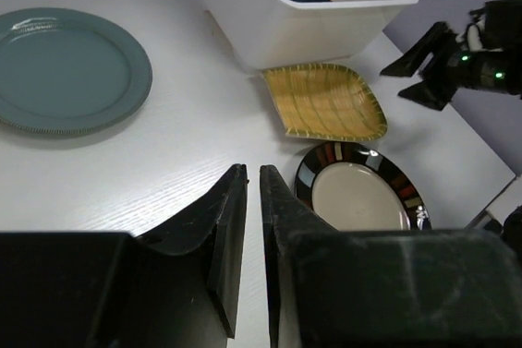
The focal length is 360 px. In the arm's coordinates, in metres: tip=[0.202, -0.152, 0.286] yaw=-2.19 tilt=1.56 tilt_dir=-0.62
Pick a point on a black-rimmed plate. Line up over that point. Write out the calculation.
Black-rimmed plate: pixel (348, 182)
Where the gripper would land: (157, 312)
Offset right in the image ≈ 0.244 m
Offset up in the image ≈ 0.195 m
Image right, in the arm's axes = (cos(yaw), sin(yaw)) = (cos(-2.19), sin(-2.19)) = (-0.580, -0.814)
Image up, in the arm's axes = (-sin(yaw), cos(yaw)) = (0.814, -0.580)
Move = offset right * image right + offset up * image up = 0.244 * (-0.580, -0.814) + 0.195 * (0.814, -0.580) = (0.017, -0.312) m
Target = tip + move = (0.202, -0.152) + (0.017, -0.312) = (0.219, -0.464) m
Distance to move = sqrt(0.017^2 + (-0.312)^2) = 0.312 m
Lined up before moving (within 0.02 m)? 0.312 >= 0.02, so no
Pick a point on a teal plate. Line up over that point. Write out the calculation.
Teal plate: pixel (53, 70)
Where the gripper would land: (157, 312)
Offset right in the image ≈ -0.183 m
Offset up in the image ≈ 0.267 m
Image right, in the arm's axes = (cos(yaw), sin(yaw)) = (cos(-2.19), sin(-2.19)) = (-0.580, -0.814)
Image up, in the arm's axes = (-sin(yaw), cos(yaw)) = (0.814, -0.580)
Move = offset right * image right + offset up * image up = -0.183 * (-0.580, -0.814) + 0.267 * (0.814, -0.580) = (0.323, -0.006) m
Target = tip + move = (0.202, -0.152) + (0.323, -0.006) = (0.525, -0.158) m
Distance to move = sqrt(0.323^2 + (-0.006)^2) = 0.323 m
Lined up before moving (within 0.02 m)? 0.323 >= 0.02, so no
